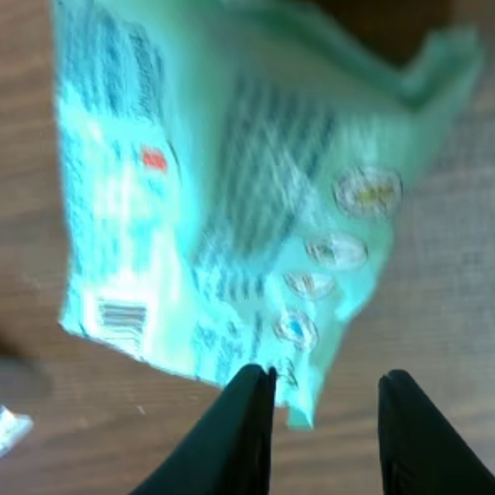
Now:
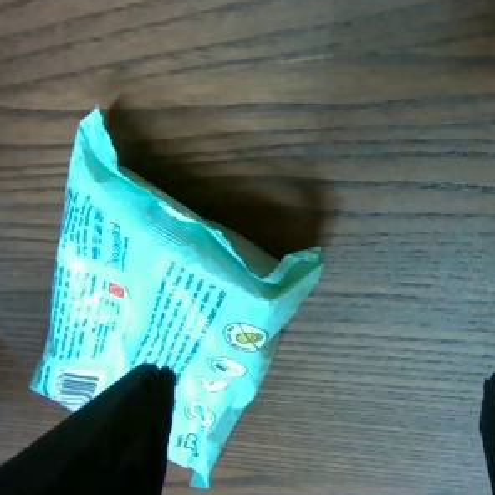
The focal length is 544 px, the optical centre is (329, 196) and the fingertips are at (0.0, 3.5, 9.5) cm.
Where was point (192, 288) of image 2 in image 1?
[278, 120]
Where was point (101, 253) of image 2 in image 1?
[121, 96]
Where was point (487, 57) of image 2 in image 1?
out of view
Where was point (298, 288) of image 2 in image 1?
[450, 96]
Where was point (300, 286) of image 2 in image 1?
[452, 93]
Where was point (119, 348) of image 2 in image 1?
[172, 252]
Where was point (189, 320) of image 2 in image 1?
[277, 178]
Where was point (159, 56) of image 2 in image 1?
out of view
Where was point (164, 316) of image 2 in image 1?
[237, 180]
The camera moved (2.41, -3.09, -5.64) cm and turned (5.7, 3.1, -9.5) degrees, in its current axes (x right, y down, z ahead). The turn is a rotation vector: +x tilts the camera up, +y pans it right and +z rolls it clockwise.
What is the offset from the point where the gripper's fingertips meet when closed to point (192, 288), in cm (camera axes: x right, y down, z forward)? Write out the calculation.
Same point in image 1: (278, 120)
Lens distortion: small
Without the rotation = (278, 120) rotated by (-5.7, -3.1, 9.5) degrees = (258, 164)
Shift in y = 164 - 288 = -124 px
Pixels from centre = 164 - 196 = -32 px
Depth = (focal length × move down - pixels from centre × move ahead) / shift = (544 × (-3.09) - (-32) × (-5.64)) / (-124) = (-1680.96 - 180.48) / (-124) = -1861.44 / (-124) = 15.0 cm
Right of the camera = (x - centre x) × depth / focal length = (192 - 329) × 15.0 / 544 = -3.8 cm
Down from the camera = (y - centre y) × depth / focal length = (288 - 196) × 15.0 / 544 = 2.5 cm
From the fingertips = (right, down, depth) - fingertips = (-3.8, 2.5, 15.0) - (0.0, 3.5, 9.5) = (-3.8, -1.0, 5.5) cm
Between the fingers? no
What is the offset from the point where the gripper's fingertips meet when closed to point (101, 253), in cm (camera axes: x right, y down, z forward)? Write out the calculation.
Same point in image 1: (121, 96)
Lens distortion: small
Without the rotation = (121, 96) rotated by (-5.7, -3.1, 9.5) degrees = (106, 114)
Shift in y = 114 - 253 = -139 px
Pixels from centre = 114 - 196 = -82 px
Depth = (focal length × move down - pixels from centre × move ahead) / shift = (544 × (-3.09) - (-82) × (-5.64)) / (-139) = (-1680.96 - 462.48) / (-139) = -2143.44 / (-139) = 15.4 cm
Right of the camera = (x - centre x) × depth / focal length = (101 - 329) × 15.4 / 544 = -6.5 cm
Down from the camera = (y - centre y) × depth / focal length = (253 - 196) × 15.4 / 544 = 1.6 cm
From the fingertips = (right, down, depth) - fingertips = (-6.5, 1.6, 15.4) - (0.0, 3.5, 9.5) = (-6.5, -1.9, 5.9) cm
Between the fingers? no
